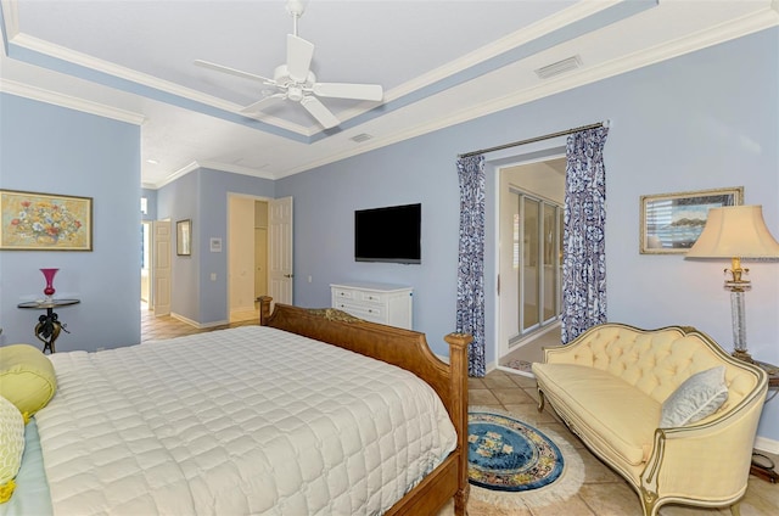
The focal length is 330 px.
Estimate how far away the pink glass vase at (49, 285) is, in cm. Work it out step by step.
Edges: (49, 267), (51, 299)
True span: about 29.5 cm
Span in the image = sqrt((51 - 49)^2 + (299 - 267)^2) = 32 px
Depth = focal length * true span / span in the image = 330 * 29.5 / 32 = 304.2 cm
